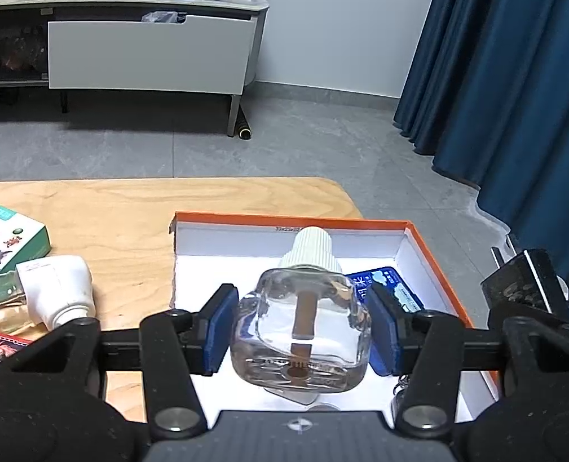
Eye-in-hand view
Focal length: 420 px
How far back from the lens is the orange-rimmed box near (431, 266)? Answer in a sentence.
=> In camera coordinates, the orange-rimmed box near (431, 266) has a depth of 0.369 m.
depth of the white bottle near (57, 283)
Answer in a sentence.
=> Along the camera's viewing axis, the white bottle near (57, 283) is 0.269 m out.
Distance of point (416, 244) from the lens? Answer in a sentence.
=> Seen from the camera, point (416, 244) lies at a depth of 0.392 m.
